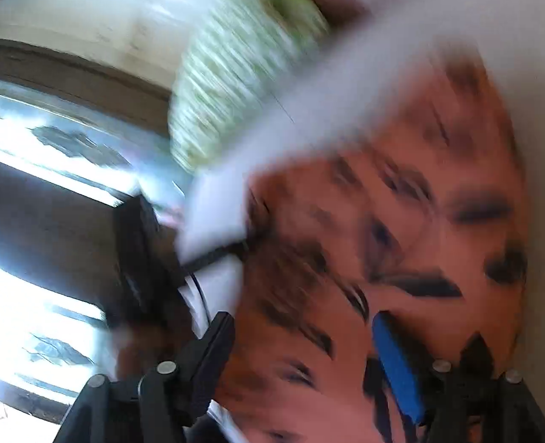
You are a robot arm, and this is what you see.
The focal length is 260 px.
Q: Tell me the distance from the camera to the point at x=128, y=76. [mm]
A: 912 mm
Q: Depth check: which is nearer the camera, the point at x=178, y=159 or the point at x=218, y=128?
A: the point at x=218, y=128
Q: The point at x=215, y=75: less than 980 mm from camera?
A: yes
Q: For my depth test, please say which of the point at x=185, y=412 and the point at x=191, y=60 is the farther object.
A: the point at x=191, y=60
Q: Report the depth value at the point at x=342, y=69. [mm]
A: 276 mm
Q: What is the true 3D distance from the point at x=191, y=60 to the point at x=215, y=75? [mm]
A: 95 mm
